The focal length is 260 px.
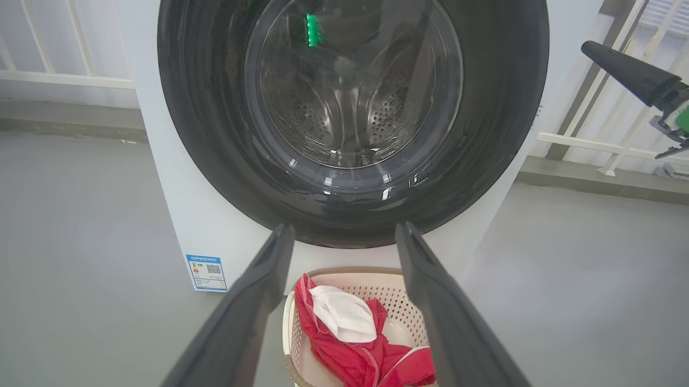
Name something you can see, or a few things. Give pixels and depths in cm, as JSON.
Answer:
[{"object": "white railing", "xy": [591, 142], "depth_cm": 132.1}]

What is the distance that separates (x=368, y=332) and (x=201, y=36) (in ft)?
1.58

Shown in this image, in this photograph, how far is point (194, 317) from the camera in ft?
1.76

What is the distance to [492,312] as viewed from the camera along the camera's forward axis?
634 mm

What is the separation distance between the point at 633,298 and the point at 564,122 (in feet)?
3.11

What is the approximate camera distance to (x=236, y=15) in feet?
0.95

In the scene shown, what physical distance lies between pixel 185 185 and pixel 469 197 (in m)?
0.45

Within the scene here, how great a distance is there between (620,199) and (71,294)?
215.7 centimetres

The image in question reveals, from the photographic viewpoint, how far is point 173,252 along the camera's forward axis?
676 mm

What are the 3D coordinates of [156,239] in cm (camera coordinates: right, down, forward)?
(-52.2, 14.5, 71.0)

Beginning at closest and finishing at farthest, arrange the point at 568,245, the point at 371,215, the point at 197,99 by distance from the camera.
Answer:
the point at 197,99, the point at 371,215, the point at 568,245

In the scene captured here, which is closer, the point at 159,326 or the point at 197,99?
the point at 197,99

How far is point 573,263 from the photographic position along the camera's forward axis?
82.9 cm

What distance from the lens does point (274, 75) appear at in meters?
0.37

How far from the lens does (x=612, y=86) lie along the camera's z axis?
3.836 feet

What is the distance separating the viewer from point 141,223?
753mm

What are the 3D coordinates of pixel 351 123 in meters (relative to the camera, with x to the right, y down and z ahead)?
(0.010, -0.106, 0.430)
